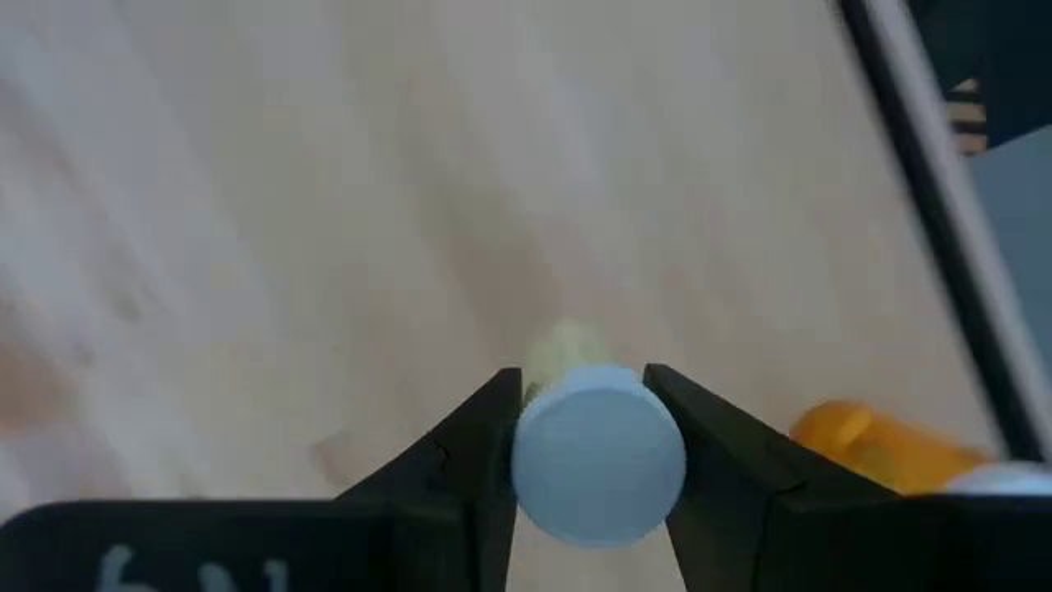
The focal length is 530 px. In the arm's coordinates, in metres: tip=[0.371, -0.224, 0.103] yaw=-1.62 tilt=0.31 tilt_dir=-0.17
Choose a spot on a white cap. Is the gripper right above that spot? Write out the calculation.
White cap: at (600, 457)
Spot straight below the gripper: (583, 389)
Offset right in the picture ≈ -0.002 m
Offset up in the picture ≈ -0.003 m
Picture right, in the arm's axes = (cos(yaw), sin(yaw)) = (cos(-1.62), sin(-1.62)) = (-0.049, -0.999)
Picture up, in the arm's axes = (-sin(yaw), cos(yaw)) = (0.999, -0.049)
Move = offset right · picture right + offset up · picture up = -0.002 · (-0.049, -0.999) + (-0.003) · (0.999, -0.049) = (-0.003, 0.002) m
Target = tip + move = (0.371, -0.224) + (-0.003, 0.002) = (0.368, -0.222) m
Distance to move = √((-0.003)² + 0.002²) = 0.004 m
Lined up (within 0.02 m)? 0.004 < 0.02, so yes
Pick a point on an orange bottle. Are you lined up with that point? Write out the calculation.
Orange bottle: at (872, 444)
Spot straight below the gripper: (583, 389)
Offset right in the picture ≈ 0.101 m
Offset up in the picture ≈ -0.031 m
Picture right, in the arm's axes = (cos(yaw), sin(yaw)) = (cos(-1.62), sin(-1.62)) = (-0.049, -0.999)
Picture up, in the arm's axes = (-sin(yaw), cos(yaw)) = (0.999, -0.049)
Move = offset right · picture right + offset up · picture up = 0.101 · (-0.049, -0.999) + (-0.031) · (0.999, -0.049) = (-0.036, -0.099) m
Target = tip + move = (0.371, -0.224) + (-0.036, -0.099) = (0.335, -0.323) m
Distance to move = √((-0.036)² + (-0.099)²) = 0.105 m
Lined up (within 0.02 m)? 0.105 ≥ 0.02, so no
